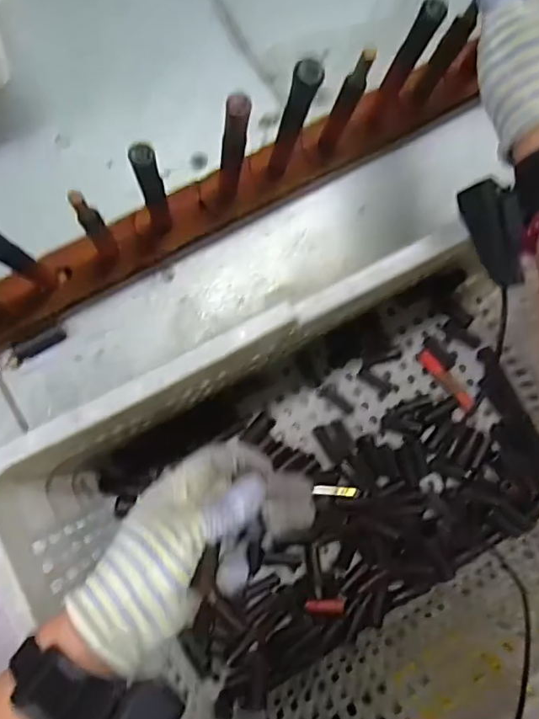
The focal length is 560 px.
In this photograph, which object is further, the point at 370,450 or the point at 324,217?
the point at 370,450

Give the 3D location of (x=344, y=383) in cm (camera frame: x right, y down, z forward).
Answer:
(9.1, 2.9, 68.3)

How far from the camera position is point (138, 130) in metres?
0.571

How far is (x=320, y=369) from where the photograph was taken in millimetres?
682

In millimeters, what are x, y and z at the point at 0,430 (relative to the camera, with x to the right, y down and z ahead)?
(-231, 61, 479)

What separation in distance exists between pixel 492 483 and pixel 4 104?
2.100ft

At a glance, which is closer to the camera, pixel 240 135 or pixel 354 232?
pixel 240 135

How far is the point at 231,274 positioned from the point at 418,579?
0.395 meters

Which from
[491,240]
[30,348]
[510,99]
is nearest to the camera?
[510,99]

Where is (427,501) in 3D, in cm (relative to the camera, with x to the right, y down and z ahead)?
(18.6, 16.7, 65.9)

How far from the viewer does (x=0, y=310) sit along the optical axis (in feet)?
1.478

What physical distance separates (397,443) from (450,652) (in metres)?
0.237

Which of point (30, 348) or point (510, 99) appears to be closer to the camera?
point (510, 99)

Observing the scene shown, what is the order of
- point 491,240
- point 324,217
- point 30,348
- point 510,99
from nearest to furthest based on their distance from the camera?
1. point 510,99
2. point 491,240
3. point 30,348
4. point 324,217

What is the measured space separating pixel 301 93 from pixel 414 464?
1.424ft

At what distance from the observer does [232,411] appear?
0.658 meters

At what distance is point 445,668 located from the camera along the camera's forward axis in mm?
472

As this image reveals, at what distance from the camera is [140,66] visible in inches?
22.07

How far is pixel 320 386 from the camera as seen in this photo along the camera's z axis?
2.239 ft

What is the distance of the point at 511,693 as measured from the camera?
1.310 ft

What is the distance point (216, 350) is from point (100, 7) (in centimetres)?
36.3

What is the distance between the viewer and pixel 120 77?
1.822ft

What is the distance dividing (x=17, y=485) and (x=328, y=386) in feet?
1.242
